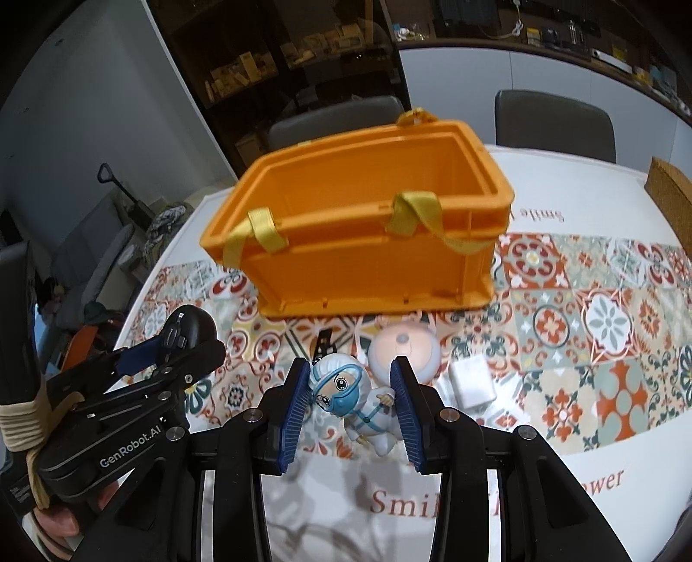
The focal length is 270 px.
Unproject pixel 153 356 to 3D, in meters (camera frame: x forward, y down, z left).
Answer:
(0.157, 0.043, 0.147)

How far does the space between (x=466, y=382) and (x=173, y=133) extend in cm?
190.6

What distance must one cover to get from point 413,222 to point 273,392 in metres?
0.146

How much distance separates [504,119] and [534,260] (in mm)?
388

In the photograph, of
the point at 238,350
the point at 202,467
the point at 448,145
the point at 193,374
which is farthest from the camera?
the point at 238,350

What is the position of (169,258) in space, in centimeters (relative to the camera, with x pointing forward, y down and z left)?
(55.5, -9.8, 45.3)

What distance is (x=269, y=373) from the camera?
0.301 m

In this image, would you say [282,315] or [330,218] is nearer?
[330,218]

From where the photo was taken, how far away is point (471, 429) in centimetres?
6.9

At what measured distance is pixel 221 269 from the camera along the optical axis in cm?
45.0

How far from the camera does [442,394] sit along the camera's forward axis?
23.7cm

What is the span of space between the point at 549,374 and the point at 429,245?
0.604 ft

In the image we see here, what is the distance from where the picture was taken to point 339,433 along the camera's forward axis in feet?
0.790

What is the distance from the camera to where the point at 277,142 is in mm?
611

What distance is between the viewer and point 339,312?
0.308m

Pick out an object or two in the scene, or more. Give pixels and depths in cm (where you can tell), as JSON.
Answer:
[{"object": "patterned table runner", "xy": [606, 320]}, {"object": "crate", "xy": [372, 264], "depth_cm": 24.8}, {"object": "pink round dome", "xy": [405, 350]}, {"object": "small white-and-blue figurine keychain", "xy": [350, 394], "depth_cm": 10.6}, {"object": "white charger block", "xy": [472, 381], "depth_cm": 21.5}]

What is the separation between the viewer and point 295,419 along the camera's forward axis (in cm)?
8.9
